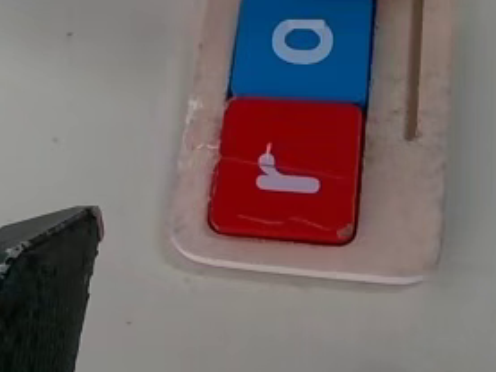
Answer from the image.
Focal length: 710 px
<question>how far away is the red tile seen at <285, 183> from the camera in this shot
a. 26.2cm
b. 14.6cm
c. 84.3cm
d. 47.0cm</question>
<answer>b. 14.6cm</answer>
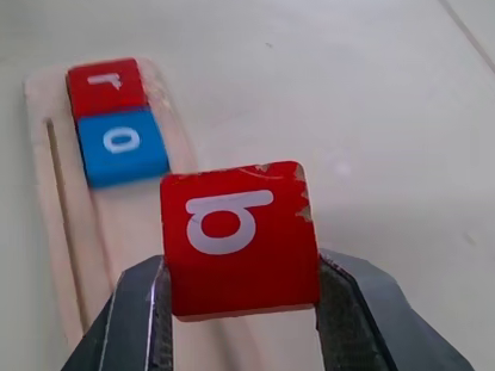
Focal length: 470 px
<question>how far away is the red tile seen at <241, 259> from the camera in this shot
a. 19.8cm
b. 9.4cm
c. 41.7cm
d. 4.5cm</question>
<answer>b. 9.4cm</answer>
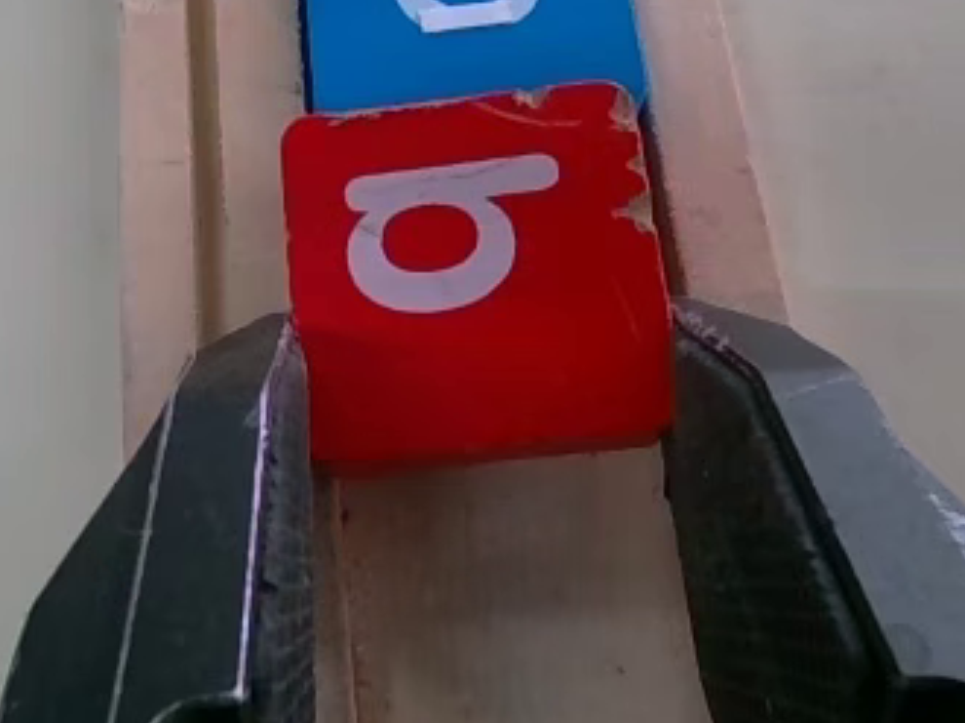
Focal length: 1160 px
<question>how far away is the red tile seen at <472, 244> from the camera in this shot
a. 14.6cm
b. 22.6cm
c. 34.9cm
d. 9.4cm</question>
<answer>d. 9.4cm</answer>
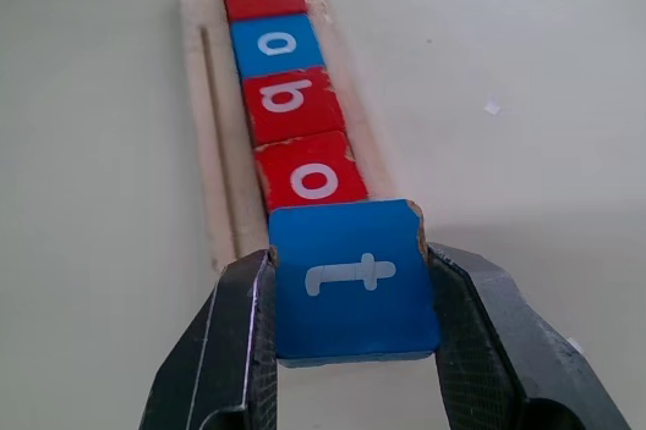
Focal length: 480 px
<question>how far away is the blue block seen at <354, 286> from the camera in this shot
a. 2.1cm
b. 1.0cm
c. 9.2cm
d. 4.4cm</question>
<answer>c. 9.2cm</answer>
